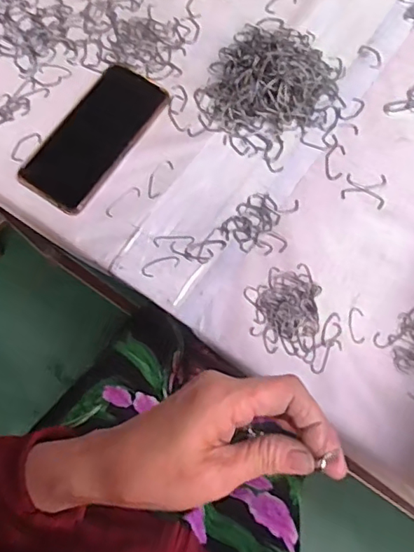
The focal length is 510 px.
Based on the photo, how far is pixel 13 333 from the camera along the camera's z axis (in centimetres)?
129.7

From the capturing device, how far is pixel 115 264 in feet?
1.643

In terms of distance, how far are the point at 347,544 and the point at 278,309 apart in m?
0.906

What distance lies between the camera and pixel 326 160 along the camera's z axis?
1.737ft

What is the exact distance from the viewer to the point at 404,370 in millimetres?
484

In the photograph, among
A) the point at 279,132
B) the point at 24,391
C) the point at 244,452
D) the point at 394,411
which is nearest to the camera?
the point at 244,452

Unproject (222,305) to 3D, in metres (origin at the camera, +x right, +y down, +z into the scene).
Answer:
(0.015, 0.027, 0.495)

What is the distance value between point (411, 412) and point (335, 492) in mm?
835

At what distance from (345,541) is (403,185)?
939 millimetres

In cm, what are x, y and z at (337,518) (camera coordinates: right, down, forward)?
(28.9, 53.4, 120.1)

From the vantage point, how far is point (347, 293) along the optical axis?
19.60 inches

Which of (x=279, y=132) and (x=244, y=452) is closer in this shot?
(x=244, y=452)

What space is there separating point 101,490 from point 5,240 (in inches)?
44.11

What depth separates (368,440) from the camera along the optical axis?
0.489 m

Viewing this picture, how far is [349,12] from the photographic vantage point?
0.577m

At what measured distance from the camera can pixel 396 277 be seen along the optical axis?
50.2 cm

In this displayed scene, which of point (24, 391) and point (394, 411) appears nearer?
point (394, 411)

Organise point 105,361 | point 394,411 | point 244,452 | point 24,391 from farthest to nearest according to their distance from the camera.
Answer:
point 24,391
point 105,361
point 394,411
point 244,452

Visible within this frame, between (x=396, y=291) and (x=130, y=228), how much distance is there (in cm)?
26.5

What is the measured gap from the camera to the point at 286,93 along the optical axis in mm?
512

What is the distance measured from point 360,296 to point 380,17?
13.13 inches

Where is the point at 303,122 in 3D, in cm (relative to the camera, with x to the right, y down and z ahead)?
(10.3, -16.4, 53.6)

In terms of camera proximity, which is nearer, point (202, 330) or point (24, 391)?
point (202, 330)
